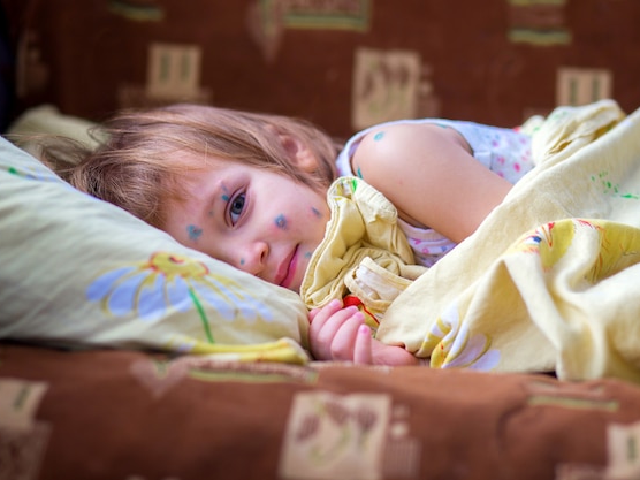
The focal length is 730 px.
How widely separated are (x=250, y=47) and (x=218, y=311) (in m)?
0.94

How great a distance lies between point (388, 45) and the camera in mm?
1508

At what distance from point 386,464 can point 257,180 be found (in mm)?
504

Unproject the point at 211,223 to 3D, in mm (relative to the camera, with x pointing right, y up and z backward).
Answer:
(-136, 20, -913)

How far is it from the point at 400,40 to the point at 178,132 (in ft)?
2.19

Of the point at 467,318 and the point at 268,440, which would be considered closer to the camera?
the point at 268,440

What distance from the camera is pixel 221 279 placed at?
0.74 metres

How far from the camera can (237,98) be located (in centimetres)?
152

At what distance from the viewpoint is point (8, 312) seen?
2.23 ft

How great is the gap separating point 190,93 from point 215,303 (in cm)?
92

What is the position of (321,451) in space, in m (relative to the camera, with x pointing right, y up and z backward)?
(0.00, -0.16, -0.54)

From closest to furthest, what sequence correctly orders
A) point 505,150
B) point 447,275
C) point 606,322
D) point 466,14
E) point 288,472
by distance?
point 288,472 < point 606,322 < point 447,275 < point 505,150 < point 466,14

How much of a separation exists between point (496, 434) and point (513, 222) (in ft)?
1.09

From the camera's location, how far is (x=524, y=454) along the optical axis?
531 millimetres

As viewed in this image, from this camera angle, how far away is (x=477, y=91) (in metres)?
1.50

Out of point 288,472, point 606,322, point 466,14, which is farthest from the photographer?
point 466,14

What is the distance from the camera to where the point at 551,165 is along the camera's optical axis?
0.93m

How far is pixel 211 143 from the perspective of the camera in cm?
99

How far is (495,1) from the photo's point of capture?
1479mm

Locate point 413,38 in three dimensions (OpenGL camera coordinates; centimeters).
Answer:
(19, 42, -150)

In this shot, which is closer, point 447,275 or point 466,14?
point 447,275

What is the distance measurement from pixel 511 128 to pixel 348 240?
2.29 feet
